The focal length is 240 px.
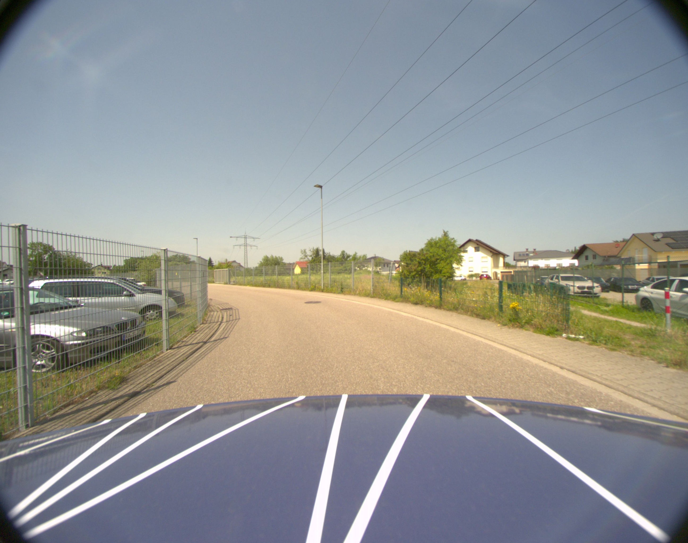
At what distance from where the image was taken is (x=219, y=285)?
1210 inches

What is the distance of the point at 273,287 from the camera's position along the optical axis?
2265cm

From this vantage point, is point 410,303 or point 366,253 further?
point 366,253

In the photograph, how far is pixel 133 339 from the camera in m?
4.71

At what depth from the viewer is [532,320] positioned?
5653 millimetres

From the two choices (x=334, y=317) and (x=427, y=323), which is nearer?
(x=427, y=323)

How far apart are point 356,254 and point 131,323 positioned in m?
64.3

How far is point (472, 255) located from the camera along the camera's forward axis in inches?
2568

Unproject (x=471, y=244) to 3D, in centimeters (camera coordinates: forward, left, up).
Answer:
(6523, -3411, 809)

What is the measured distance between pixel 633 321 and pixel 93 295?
45.9ft

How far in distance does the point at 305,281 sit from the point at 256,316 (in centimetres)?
995

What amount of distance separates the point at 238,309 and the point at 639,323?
594 inches

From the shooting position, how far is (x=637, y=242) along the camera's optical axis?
34716mm

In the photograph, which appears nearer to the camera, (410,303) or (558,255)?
(410,303)

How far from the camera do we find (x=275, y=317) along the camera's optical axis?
9206mm

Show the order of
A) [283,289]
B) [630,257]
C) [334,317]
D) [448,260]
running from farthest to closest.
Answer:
[630,257], [448,260], [283,289], [334,317]

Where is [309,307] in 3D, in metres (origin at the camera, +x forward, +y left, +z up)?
(11.14, 1.68, -1.55)

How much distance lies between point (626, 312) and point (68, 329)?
1585 centimetres

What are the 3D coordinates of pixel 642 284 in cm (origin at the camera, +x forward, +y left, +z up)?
(850, -1045, -36)

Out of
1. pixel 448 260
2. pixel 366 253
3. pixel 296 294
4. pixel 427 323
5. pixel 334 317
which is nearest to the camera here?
pixel 427 323

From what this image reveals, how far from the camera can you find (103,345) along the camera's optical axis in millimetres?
3867

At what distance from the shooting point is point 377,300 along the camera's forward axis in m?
12.4

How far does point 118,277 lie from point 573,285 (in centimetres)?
2304
